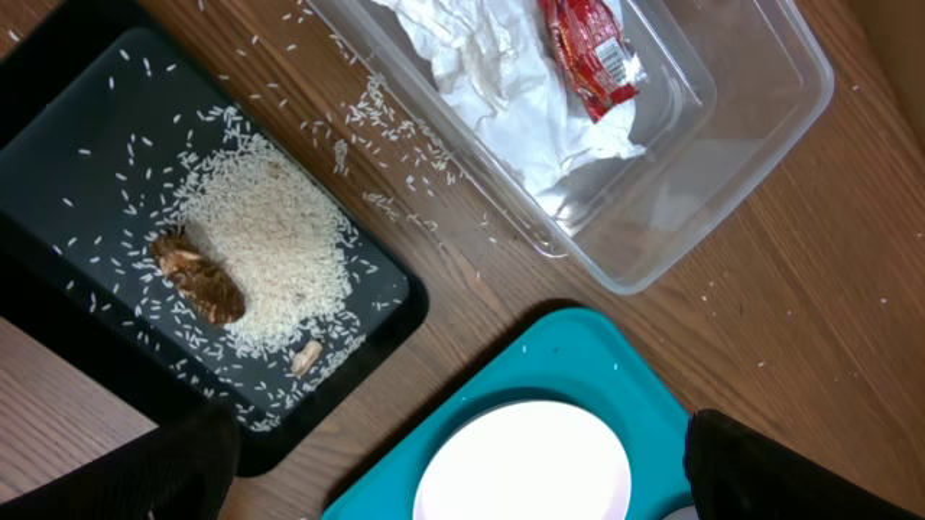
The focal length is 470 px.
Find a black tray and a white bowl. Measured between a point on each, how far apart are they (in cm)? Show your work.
Black tray: pixel (68, 114), depth ~ 28.5 cm
White bowl: pixel (531, 464), depth ~ 39.6 cm
Offset across the image ~ 39.8 cm
Depth offset = 39.6 - 28.5 = 11.1 cm
Distance = sqrt(offset across the image**2 + depth offset**2) = sqrt(39.8**2 + 11.1**2) = 41.3 cm
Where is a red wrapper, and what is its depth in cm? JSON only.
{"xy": [596, 55], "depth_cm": 32.1}
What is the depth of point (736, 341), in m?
0.423
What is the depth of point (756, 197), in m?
0.400
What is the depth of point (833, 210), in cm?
41.8
